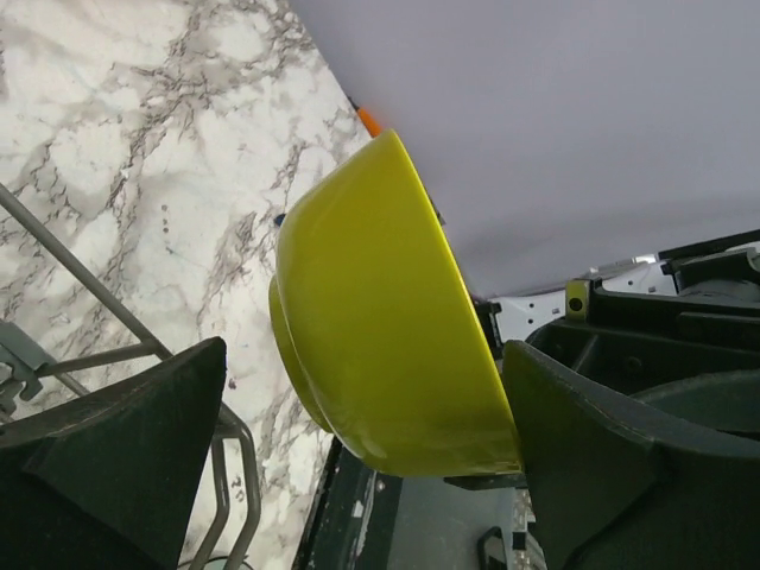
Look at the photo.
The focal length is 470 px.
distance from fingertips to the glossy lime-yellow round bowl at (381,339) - 4 cm
